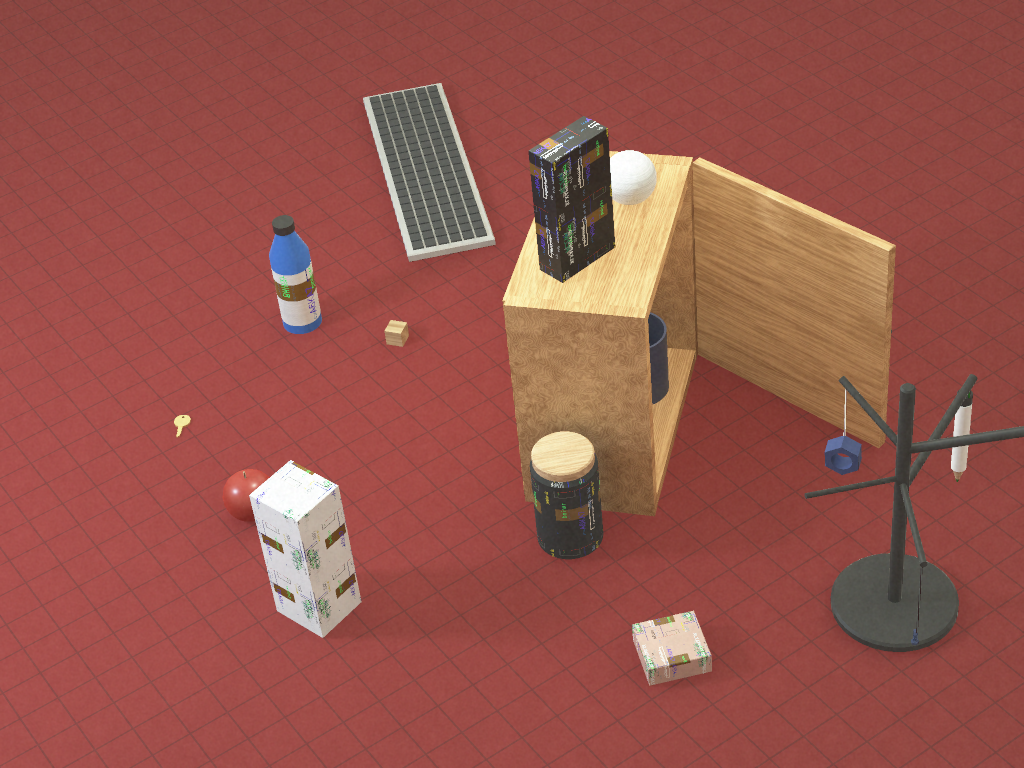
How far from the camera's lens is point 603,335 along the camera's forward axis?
235.3 cm

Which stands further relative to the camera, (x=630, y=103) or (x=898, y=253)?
(x=630, y=103)

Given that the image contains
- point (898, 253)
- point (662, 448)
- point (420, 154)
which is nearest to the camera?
point (662, 448)

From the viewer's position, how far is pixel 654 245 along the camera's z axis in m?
2.419

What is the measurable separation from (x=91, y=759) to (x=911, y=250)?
134.9cm

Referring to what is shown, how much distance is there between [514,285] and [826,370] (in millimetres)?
454

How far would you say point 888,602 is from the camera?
2380 millimetres

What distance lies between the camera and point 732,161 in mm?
3082

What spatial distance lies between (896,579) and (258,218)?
3.948 ft

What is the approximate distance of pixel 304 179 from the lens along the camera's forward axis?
3.141m

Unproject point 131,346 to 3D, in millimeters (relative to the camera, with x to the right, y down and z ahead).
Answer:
(-541, -53, 2872)

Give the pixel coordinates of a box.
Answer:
(572,198)

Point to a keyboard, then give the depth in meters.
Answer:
(427, 173), 3.096 meters

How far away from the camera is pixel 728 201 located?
99.66 inches

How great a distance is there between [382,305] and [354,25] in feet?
2.517

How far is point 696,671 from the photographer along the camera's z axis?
2.336 metres

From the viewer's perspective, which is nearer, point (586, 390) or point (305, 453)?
point (586, 390)

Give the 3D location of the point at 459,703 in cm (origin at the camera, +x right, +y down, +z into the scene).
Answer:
(-6.1, 37.0, 233.9)

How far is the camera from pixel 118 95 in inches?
132.44
